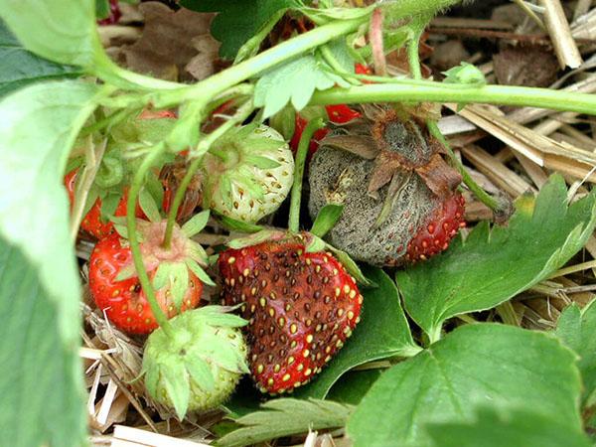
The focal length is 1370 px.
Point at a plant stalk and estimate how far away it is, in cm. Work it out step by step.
Pixel: (134, 236)
Opposite edges: (144, 159), (170, 336)
Span in pixels = √((170 − 144)² + (336 − 159)²) = 179 px
Actual span ≈ 3.7 cm
Depth = focal length × actual span / span in pixels = 1370 × 3.7 / 179 = 28.3 cm
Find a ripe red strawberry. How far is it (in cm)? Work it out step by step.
Pixel: (290, 308)
Opposite edges: (270, 240), (310, 377)
Span in pixels = √((310 − 270)² + (377 − 240)²) = 143 px
Actual span ≈ 3.2 cm
Depth = focal length × actual span / span in pixels = 1370 × 3.2 / 143 = 30.7 cm
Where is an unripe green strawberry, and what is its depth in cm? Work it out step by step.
Pixel: (196, 360)
Opposite edges: (157, 400), (236, 316)
Span in pixels = √((236 − 157)² + (400 − 316)²) = 115 px
Actual span ≈ 2.5 cm
Depth = focal length × actual span / span in pixels = 1370 × 2.5 / 115 = 29.8 cm
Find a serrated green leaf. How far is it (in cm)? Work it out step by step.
Pixel: (369, 336)
Opposite edges: (319, 397), (398, 295)
Span in pixels = √((398 − 319)² + (397 − 295)²) = 129 px
Actual span ≈ 3.0 cm
Depth = focal length × actual span / span in pixels = 1370 × 3.0 / 129 = 31.9 cm
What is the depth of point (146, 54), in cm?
38.4
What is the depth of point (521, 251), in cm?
32.3
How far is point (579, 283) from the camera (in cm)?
34.5
